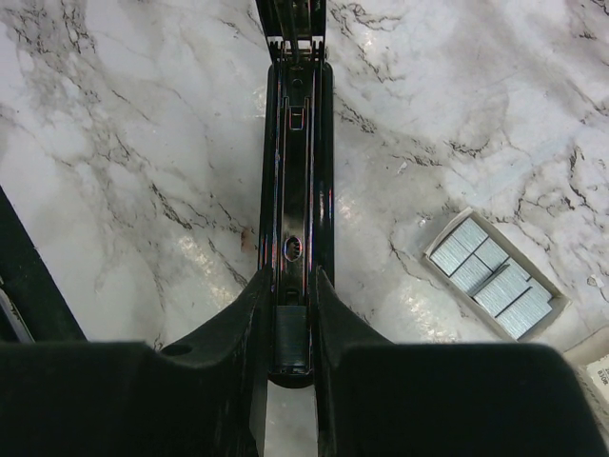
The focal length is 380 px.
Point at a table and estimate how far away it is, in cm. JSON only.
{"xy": [143, 143], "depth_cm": 18.8}
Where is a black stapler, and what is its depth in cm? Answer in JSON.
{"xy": [297, 171], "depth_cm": 14.8}
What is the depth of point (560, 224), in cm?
17.3
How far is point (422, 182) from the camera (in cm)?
17.9
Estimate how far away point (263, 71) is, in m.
0.189
